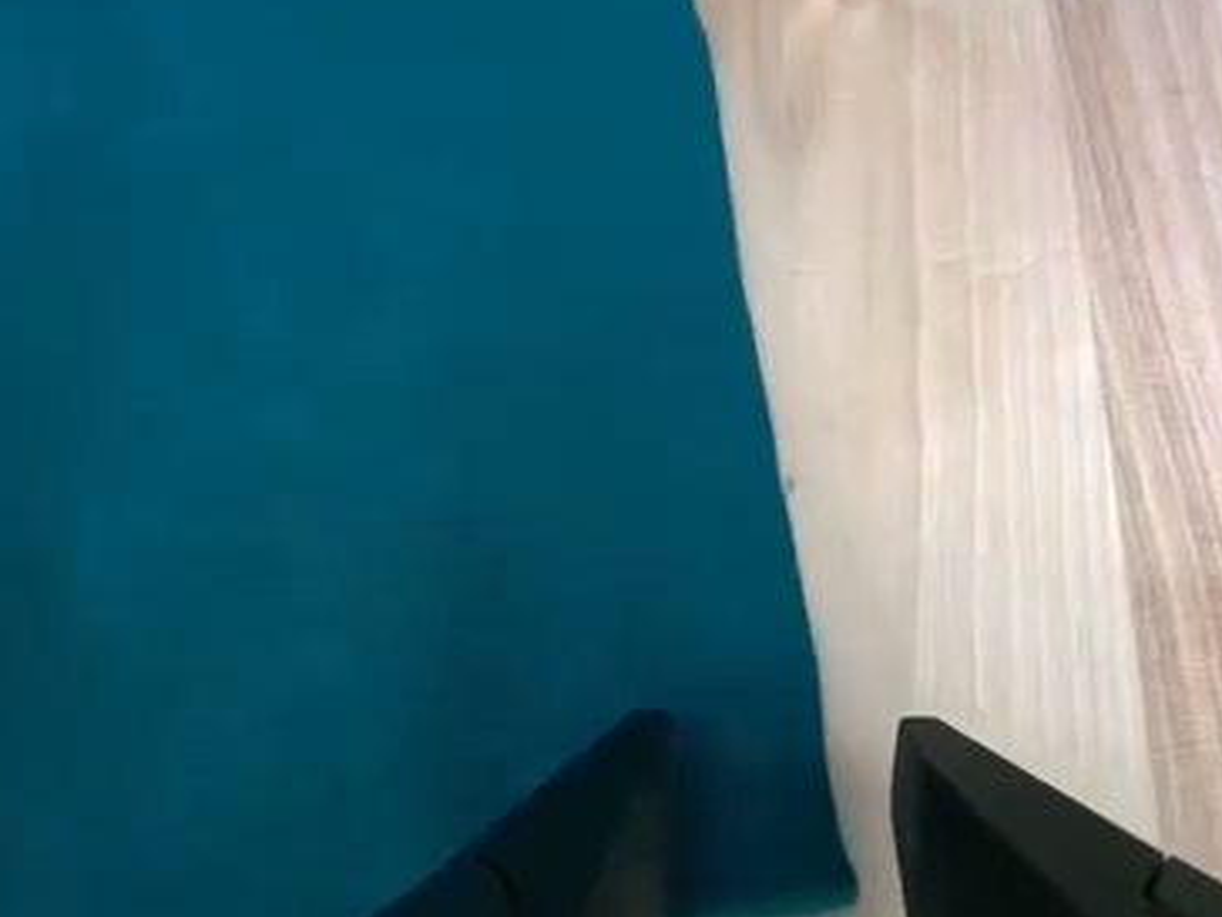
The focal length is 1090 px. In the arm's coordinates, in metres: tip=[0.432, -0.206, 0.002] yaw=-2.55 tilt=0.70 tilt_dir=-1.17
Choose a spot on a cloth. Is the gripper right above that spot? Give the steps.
Cloth: pixel (186, 488)
Spot straight below the gripper: (770, 768)
Offset right in the image ≈ -0.063 m
Offset up in the image ≈ 0.029 m
Image right, in the arm's axes = (cos(yaw), sin(yaw)) = (cos(-2.55), sin(-2.55)) = (-0.830, -0.558)
Image up, in the arm's axes = (-sin(yaw), cos(yaw)) = (0.558, -0.830)
Move = offset right × image right + offset up × image up = -0.063 × (-0.830, -0.558) + 0.029 × (0.558, -0.830) = (0.068, 0.011) m
New position = tip + move = (0.432, -0.206) + (0.068, 0.011) = (0.500, -0.195) m
Length of the move = √(0.068² + 0.011²) = 0.069 m
Lined up (within 0.02 m)? 0.069 ≥ 0.02, so no
